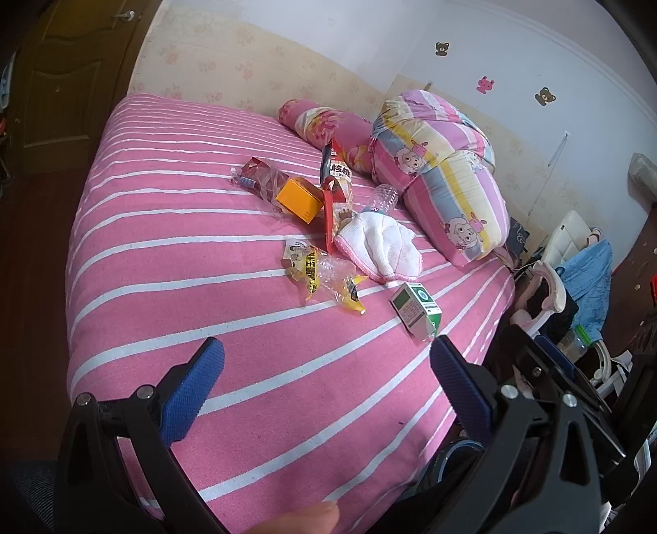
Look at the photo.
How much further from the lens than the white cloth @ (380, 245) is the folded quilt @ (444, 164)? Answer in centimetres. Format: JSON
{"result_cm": 25.5}
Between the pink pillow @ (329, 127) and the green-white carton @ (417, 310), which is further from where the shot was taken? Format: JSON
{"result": "pink pillow"}
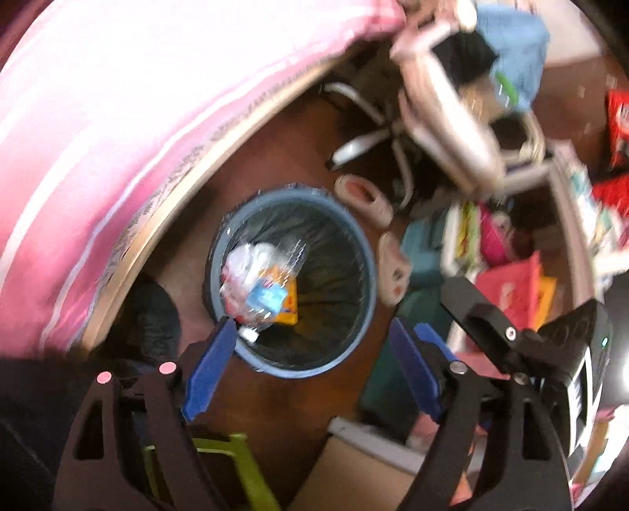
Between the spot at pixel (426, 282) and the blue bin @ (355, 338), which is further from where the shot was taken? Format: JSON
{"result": "spot at pixel (426, 282)"}
